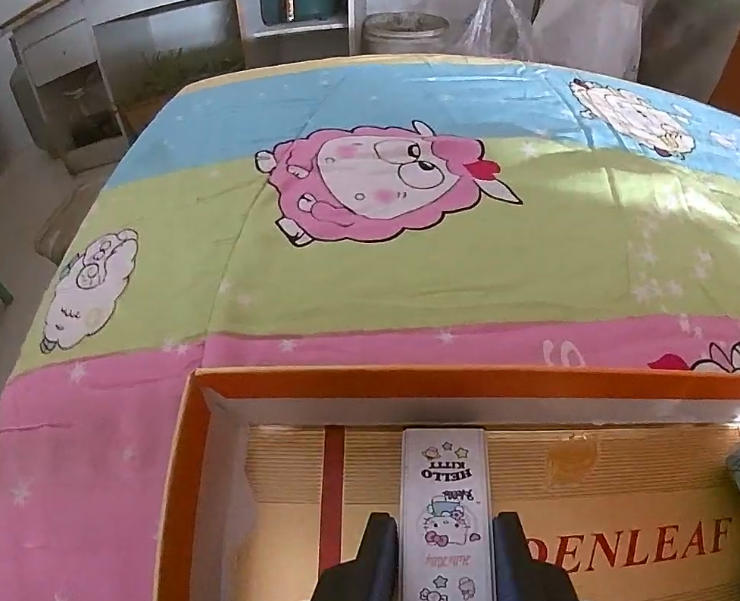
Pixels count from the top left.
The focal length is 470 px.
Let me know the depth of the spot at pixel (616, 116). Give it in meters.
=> 0.276 meters
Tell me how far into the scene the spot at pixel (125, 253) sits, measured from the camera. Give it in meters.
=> 0.210 meters
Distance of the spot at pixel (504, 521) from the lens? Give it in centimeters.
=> 10.1 centimeters
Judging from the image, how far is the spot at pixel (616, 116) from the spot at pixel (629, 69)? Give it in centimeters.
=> 96.9 centimeters
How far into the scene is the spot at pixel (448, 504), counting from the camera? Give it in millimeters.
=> 111 millimeters
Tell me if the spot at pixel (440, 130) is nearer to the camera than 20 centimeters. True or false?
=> False
